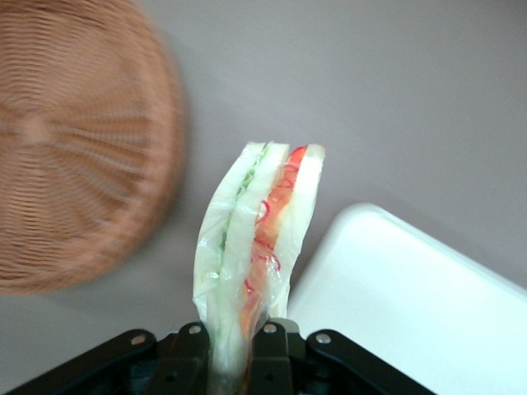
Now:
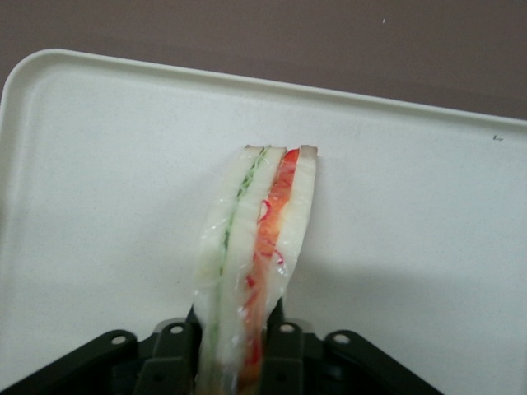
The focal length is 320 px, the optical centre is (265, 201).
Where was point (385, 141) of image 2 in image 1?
out of view
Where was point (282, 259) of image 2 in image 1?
moved
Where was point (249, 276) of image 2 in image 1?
moved
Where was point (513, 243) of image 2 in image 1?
out of view
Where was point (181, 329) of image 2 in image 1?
on the gripper
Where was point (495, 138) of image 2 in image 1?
out of view
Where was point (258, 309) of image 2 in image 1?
moved
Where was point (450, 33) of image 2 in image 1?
out of view
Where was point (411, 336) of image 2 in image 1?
out of view
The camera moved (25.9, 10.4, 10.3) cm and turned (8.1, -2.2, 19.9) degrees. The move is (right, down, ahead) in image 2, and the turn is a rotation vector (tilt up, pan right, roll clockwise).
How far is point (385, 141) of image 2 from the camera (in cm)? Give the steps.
In image 1: out of view, so can't triangulate
Depth by eye ≈ 21.0 cm
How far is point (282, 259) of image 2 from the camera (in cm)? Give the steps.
In image 1: it moved, so can't triangulate
Depth by eye ≈ 13.4 cm
